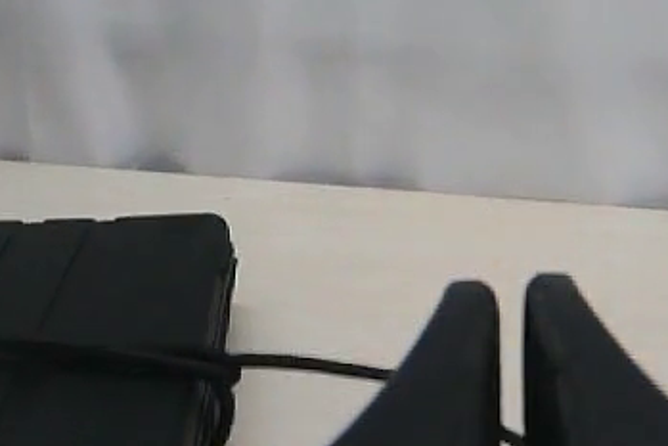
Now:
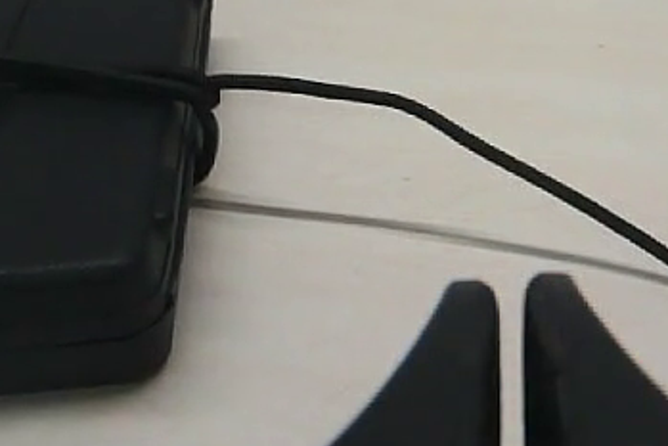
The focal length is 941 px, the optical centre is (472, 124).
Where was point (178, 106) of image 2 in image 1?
[199, 384]
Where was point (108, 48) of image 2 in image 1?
[136, 326]
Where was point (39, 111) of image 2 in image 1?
[65, 393]
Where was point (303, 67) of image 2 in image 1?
[318, 334]
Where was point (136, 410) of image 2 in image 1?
out of view
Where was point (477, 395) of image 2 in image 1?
on the gripper
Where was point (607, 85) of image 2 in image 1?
hidden
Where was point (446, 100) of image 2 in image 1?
hidden
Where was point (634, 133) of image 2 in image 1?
hidden
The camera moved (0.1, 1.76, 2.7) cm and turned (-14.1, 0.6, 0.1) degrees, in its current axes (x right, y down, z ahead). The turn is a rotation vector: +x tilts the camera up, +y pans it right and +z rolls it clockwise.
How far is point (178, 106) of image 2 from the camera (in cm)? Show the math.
In image 1: (199, 384)
Lens distortion: small
Without the rotation = (199, 384) rotated by (14.1, -0.6, -0.1) degrees = (199, 147)
Shift in y = 147 - 106 = 41 px
Pixels from centre = 147 - 124 = 23 px
Depth = (focal length * move down - pixels from centre * move ahead) / shift = (941 * 1.76 - 23 * 2.7) / 41 = (1656.16 - 62.1) / 41 = 1594.06 / 41 = 38.9 cm
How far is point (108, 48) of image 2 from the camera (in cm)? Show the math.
In image 1: (136, 326)
Lens distortion: small
Without the rotation = (136, 326) rotated by (14.1, -0.6, -0.1) degrees = (132, 92)
Shift in y = 92 - 48 = 44 px
Pixels from centre = 92 - 124 = -32 px
Depth = (focal length * move down - pixels from centre * move ahead) / shift = (941 * 1.76 - (-32) * 2.7) / 44 = (1656.16 - (-86.4)) / 44 = 1742.56 / 44 = 39.6 cm
